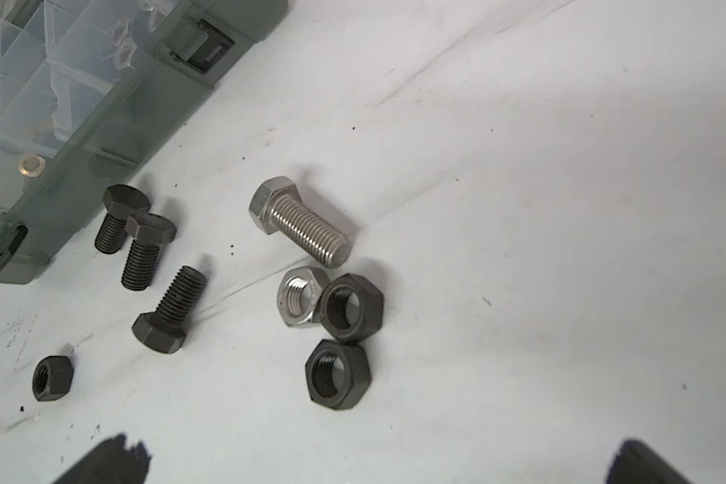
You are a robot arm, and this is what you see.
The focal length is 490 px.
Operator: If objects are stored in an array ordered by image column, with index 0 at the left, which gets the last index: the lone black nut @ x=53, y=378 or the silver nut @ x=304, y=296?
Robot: the silver nut
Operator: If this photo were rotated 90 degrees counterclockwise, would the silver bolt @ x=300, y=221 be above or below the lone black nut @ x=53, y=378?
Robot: above
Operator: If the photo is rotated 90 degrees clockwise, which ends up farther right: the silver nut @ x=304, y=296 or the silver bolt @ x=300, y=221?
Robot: the silver bolt
